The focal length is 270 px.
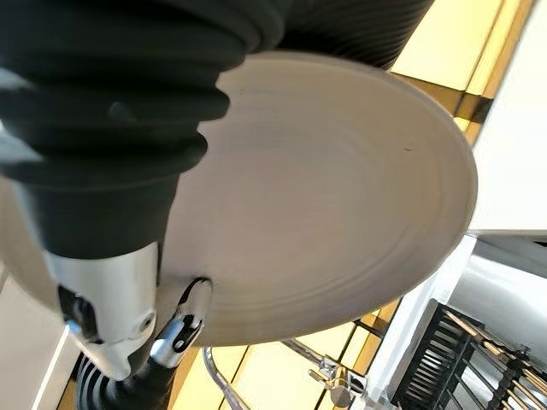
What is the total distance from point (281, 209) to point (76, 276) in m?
0.122

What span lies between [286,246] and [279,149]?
80 millimetres

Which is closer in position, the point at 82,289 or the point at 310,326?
the point at 82,289

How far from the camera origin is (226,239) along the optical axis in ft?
0.605

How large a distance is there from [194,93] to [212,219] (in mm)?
117

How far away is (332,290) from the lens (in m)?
0.219

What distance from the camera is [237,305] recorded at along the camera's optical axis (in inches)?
8.77

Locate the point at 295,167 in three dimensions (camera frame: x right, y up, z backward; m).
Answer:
(0.020, 0.029, -0.155)

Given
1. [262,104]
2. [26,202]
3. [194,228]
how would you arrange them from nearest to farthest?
1. [26,202]
2. [262,104]
3. [194,228]

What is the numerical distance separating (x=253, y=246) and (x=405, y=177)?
104mm

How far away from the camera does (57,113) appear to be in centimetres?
5.0

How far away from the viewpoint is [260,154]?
14.1 centimetres

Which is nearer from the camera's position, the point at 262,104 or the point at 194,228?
the point at 262,104

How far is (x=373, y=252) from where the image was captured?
18.2 centimetres

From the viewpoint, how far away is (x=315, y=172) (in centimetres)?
15.5

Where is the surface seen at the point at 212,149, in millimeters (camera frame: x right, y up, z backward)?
(-24, 34, -134)

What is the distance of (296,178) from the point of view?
162 mm

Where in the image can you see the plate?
(342, 188)
